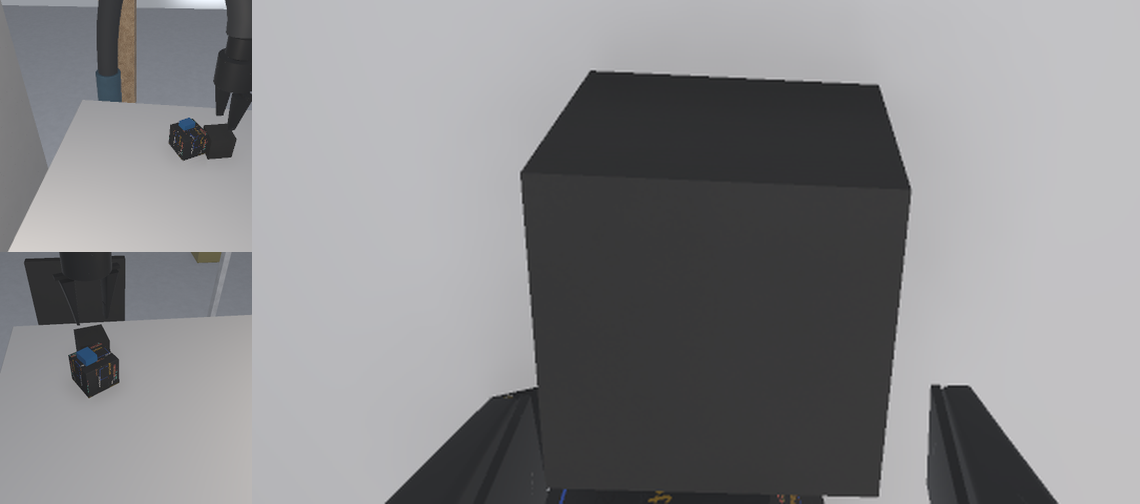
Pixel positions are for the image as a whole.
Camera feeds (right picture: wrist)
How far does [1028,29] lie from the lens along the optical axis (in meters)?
0.191

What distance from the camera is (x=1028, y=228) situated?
0.209 meters

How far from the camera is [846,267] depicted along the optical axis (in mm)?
152

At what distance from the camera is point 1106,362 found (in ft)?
0.727

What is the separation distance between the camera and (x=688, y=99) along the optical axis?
0.612ft

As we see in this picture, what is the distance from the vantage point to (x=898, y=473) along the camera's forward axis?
9.43 inches

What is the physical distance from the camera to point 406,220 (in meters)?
0.221

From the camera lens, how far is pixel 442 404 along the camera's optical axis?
241 mm

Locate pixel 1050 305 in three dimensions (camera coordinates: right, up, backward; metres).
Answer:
(0.081, -0.012, -0.216)

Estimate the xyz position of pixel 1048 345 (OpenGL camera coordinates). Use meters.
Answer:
(0.082, -0.022, -0.221)
